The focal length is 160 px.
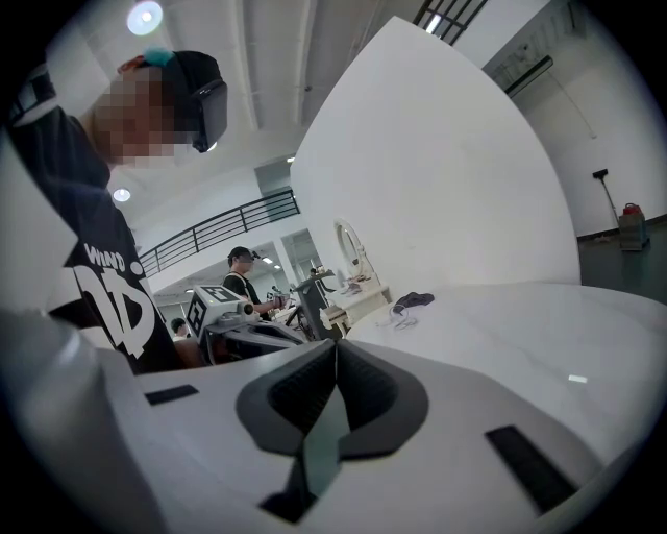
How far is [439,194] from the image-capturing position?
61.1cm

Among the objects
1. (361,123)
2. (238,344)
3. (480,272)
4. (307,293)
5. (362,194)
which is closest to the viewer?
(238,344)

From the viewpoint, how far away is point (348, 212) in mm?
1429

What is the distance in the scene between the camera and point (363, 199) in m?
1.16

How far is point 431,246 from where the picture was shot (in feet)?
2.48

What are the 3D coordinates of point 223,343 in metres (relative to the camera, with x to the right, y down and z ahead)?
(-0.144, 0.105, 0.166)

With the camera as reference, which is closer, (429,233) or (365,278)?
(429,233)

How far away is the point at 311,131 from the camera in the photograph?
1470mm

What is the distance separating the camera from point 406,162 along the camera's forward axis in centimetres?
69.1

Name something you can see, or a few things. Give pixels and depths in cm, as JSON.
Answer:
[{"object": "dressing table", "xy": [365, 297], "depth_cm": 123.5}]

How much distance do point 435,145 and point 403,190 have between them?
29.7 centimetres

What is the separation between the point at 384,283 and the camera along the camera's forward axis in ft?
4.30

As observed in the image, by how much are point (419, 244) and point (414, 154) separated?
0.48 metres

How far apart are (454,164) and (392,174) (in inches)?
14.97

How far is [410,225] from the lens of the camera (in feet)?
2.78

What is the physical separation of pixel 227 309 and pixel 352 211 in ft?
4.30

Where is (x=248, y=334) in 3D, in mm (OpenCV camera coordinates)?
(-109, 91, 175)

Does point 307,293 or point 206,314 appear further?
point 307,293
